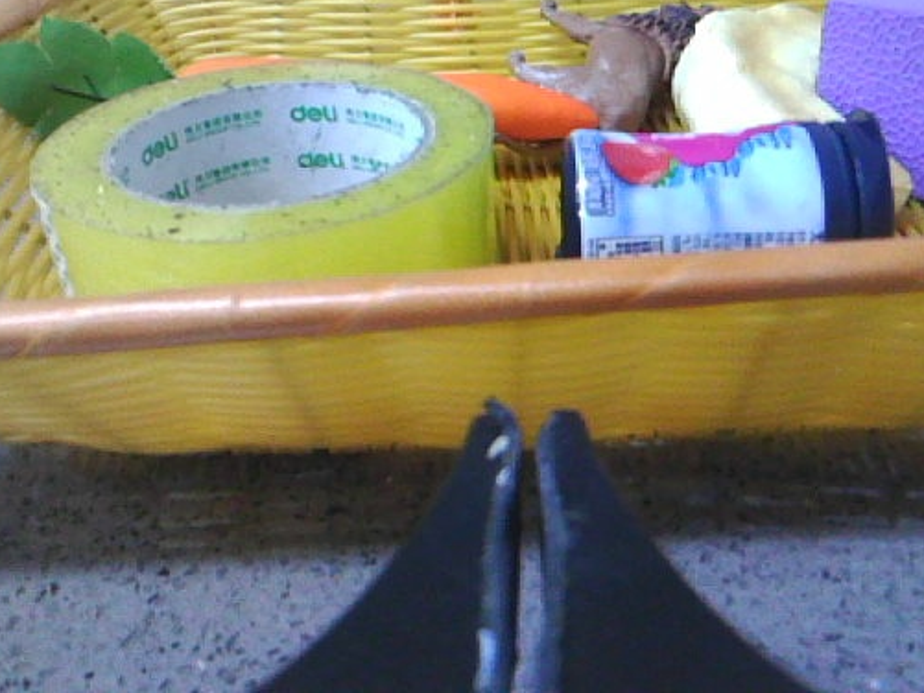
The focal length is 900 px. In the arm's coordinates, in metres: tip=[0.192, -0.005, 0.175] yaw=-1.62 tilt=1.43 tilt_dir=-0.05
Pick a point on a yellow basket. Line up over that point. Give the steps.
Yellow basket: at (476, 343)
Going straight down, the gripper lands: below the image
Offset right in the image ≈ -0.008 m
Offset up in the image ≈ 0.040 m
Image right, in the arm's axes = (cos(yaw), sin(yaw)) = (cos(-1.62), sin(-1.62)) = (-0.049, -0.999)
Image up, in the arm's axes = (-sin(yaw), cos(yaw)) = (0.999, -0.049)
Move = offset right * image right + offset up * image up = -0.008 * (-0.049, -0.999) + 0.040 * (0.999, -0.049) = (0.040, 0.006) m
Target = tip + move = (0.192, -0.005) + (0.040, 0.006) = (0.232, 0.001) m
Distance to move = sqrt(0.040^2 + 0.006^2) = 0.040 m
Lined up before the move (within 0.02 m)? 0.040 >= 0.02, so no
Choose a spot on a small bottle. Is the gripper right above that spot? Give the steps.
Small bottle: at (733, 187)
Going straight down, the gripper lands: below the image
Offset right in the image ≈ 0.054 m
Offset up in the image ≈ 0.111 m
Image right, in the arm's axes = (cos(yaw), sin(yaw)) = (cos(-1.62), sin(-1.62)) = (-0.049, -0.999)
Image up, in the arm's axes = (-sin(yaw), cos(yaw)) = (0.999, -0.049)
Move = offset right * image right + offset up * image up = 0.054 * (-0.049, -0.999) + 0.111 * (0.999, -0.049) = (0.108, -0.059) m
Target = tip + move = (0.192, -0.005) + (0.108, -0.059) = (0.300, -0.064) m
Distance to move = sqrt(0.108^2 + (-0.059)^2) = 0.123 m
Lined up (within 0.02 m)? 0.123 >= 0.02, so no
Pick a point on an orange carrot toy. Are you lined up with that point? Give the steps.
Orange carrot toy: at (511, 105)
Going straight down, the gripper lands: below the image
Offset right in the image ≈ 0.000 m
Offset up in the image ≈ 0.203 m
Image right, in the arm's axes = (cos(yaw), sin(yaw)) = (cos(-1.62), sin(-1.62)) = (-0.049, -0.999)
Image up, in the arm's axes = (-sin(yaw), cos(yaw)) = (0.999, -0.049)
Move = offset right * image right + offset up * image up = 0.000 * (-0.049, -0.999) + 0.203 * (0.999, -0.049) = (0.203, -0.010) m
Target = tip + move = (0.192, -0.005) + (0.203, -0.010) = (0.395, -0.015) m
Distance to move = sqrt(0.203^2 + (-0.010)^2) = 0.203 m
Lined up (within 0.02 m)? 0.203 >= 0.02, so no
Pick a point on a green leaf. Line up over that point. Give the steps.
Green leaf: at (59, 72)
Going straight down, the gripper lands: below the image
Offset right in the image ≈ -0.144 m
Offset up in the image ≈ 0.196 m
Image right, in the arm's axes = (cos(yaw), sin(yaw)) = (cos(-1.62), sin(-1.62)) = (-0.049, -0.999)
Image up, in the arm's axes = (-sin(yaw), cos(yaw)) = (0.999, -0.049)
Move = offset right * image right + offset up * image up = -0.144 * (-0.049, -0.999) + 0.196 * (0.999, -0.049) = (0.203, 0.134) m
Target = tip + move = (0.192, -0.005) + (0.203, 0.134) = (0.395, 0.129) m
Distance to move = sqrt(0.203^2 + 0.134^2) = 0.243 m
Lined up before the move (within 0.02 m)? 0.243 >= 0.02, so no
